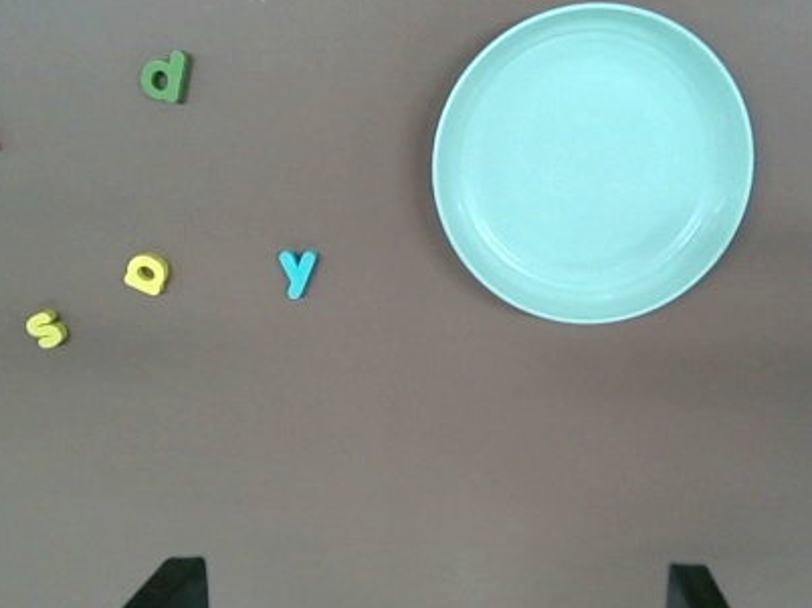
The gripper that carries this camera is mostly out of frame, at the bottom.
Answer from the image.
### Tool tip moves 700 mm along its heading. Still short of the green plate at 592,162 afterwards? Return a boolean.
false

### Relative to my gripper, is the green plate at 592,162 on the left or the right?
right

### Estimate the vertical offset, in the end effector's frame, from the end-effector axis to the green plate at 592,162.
up: 105 mm

